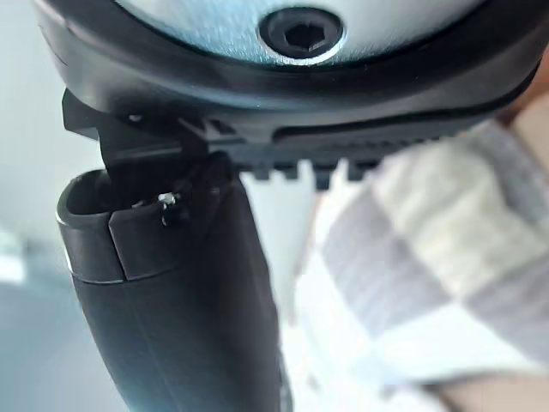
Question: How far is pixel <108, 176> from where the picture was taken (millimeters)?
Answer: 59 millimeters

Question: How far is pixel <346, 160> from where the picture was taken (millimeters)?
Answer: 80 millimeters

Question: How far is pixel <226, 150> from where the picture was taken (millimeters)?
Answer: 70 millimeters

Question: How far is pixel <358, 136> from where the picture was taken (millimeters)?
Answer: 63 millimeters

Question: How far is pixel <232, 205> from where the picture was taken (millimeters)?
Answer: 65 millimeters

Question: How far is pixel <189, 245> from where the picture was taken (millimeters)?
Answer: 56 millimeters

